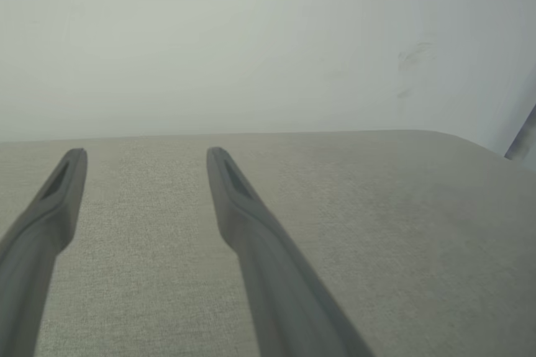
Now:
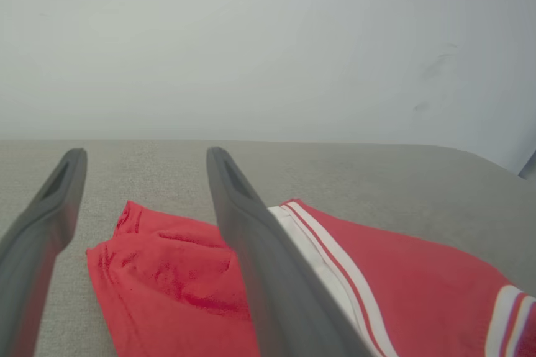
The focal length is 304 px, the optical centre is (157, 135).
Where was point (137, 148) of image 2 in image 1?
[132, 143]
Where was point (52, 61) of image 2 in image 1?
[47, 66]
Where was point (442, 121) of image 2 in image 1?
[425, 107]
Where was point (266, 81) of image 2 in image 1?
[253, 76]
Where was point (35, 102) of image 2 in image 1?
[32, 106]
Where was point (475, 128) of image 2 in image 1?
[458, 113]
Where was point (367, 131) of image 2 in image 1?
[353, 120]
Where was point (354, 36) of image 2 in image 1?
[335, 29]
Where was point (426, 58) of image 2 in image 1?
[406, 47]
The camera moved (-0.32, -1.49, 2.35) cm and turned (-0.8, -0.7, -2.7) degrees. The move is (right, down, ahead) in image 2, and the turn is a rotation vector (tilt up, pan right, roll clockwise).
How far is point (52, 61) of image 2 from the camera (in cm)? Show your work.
In image 1: (47, 66)
Lens distortion: small
Without the rotation = (47, 66) rotated by (0.8, 0.7, 2.7) degrees = (54, 57)
Disparity in y = 57 - 61 = -4 px, too small to triangulate
Estimated depth ≈ 55.6 cm
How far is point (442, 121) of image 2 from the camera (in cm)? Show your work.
In image 1: (425, 107)
Lens distortion: too large to triangulate
Estimated depth ≈ 72.6 cm
